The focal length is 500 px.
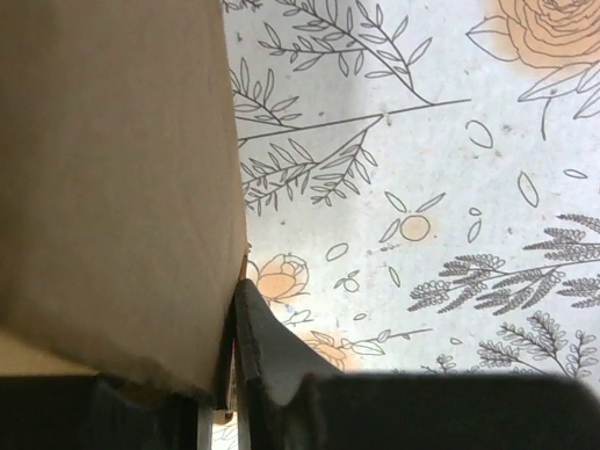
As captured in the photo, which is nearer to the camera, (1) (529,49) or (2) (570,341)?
(1) (529,49)

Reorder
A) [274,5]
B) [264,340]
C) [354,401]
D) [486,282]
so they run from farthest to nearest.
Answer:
[486,282] → [274,5] → [264,340] → [354,401]

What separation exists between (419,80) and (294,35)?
3.8 centimetres

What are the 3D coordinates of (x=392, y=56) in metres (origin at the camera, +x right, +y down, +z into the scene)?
(0.025, -0.047, 0.144)

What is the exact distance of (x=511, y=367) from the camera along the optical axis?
0.19 meters

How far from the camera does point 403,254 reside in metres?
0.17

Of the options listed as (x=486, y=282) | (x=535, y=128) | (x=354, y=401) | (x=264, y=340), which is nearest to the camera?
(x=354, y=401)

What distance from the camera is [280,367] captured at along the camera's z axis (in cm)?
8.2

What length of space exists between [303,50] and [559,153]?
8.2 centimetres

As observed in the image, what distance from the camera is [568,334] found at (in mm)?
189

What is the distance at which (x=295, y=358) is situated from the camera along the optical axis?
0.09 m

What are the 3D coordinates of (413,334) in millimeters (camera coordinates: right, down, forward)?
(39, 39, 185)

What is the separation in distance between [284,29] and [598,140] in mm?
97

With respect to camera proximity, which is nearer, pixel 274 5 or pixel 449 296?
pixel 274 5

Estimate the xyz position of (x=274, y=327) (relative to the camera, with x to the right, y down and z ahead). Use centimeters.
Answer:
(-0.6, 2.1, 10.3)

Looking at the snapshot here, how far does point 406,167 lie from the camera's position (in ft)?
0.52

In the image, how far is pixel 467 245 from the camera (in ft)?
0.56

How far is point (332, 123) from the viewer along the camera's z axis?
5.92 inches

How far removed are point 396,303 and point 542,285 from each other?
48 millimetres

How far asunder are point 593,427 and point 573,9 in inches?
5.45

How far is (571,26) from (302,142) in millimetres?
77

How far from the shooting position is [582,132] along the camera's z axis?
0.16m
